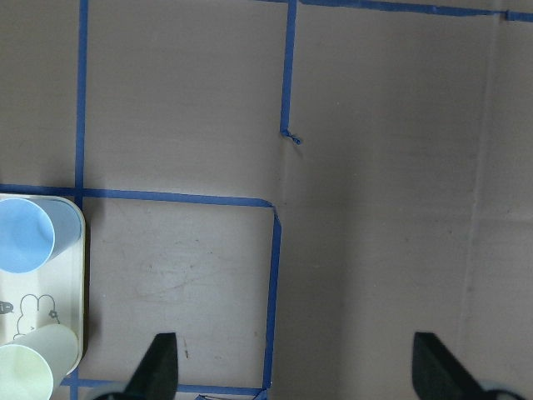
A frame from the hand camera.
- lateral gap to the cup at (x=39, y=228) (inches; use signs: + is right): -11
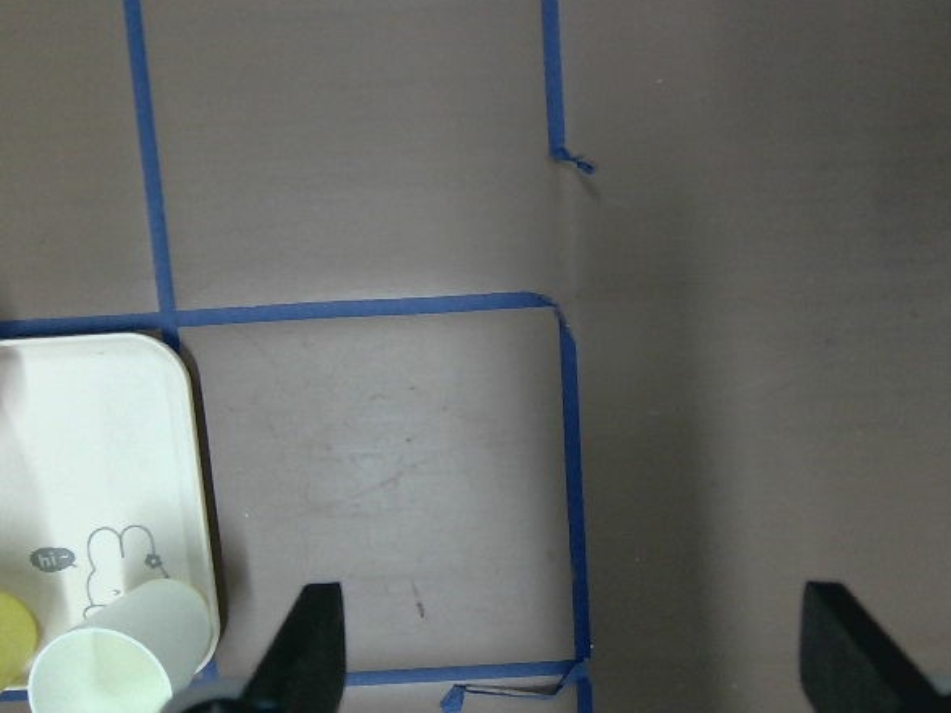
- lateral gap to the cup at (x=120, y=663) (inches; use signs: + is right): -10
